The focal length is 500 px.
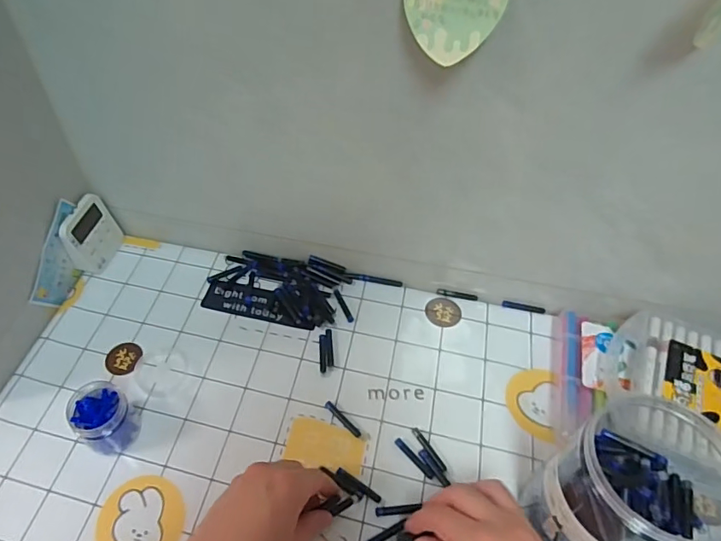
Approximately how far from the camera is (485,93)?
0.429 metres

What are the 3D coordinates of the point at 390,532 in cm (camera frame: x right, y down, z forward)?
(2.5, 23.1, 43.9)

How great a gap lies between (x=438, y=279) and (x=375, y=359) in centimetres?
12.9

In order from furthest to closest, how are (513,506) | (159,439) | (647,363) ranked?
(647,363)
(159,439)
(513,506)

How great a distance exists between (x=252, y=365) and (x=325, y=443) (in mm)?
117

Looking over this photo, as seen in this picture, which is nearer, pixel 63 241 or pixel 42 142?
pixel 63 241

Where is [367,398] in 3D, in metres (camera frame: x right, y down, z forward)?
(0.006, 0.134, 0.520)

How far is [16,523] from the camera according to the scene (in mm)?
406

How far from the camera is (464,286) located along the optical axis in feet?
1.998

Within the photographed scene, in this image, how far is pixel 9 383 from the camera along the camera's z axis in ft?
1.590

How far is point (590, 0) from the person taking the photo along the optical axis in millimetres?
366

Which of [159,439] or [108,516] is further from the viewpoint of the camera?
[159,439]

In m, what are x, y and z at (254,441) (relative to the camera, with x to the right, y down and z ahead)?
(-0.105, 0.169, 0.480)

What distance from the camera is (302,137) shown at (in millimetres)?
501

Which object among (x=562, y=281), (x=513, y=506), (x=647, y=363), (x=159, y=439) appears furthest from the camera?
(x=562, y=281)

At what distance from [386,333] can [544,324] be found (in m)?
0.183

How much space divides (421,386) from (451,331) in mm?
81

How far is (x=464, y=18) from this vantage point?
0.367 meters

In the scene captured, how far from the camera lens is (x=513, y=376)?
1.812 feet

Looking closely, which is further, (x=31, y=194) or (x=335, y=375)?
(x=31, y=194)

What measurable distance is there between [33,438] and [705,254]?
0.687 metres

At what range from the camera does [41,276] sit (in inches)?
20.83

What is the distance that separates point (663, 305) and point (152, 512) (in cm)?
54.8
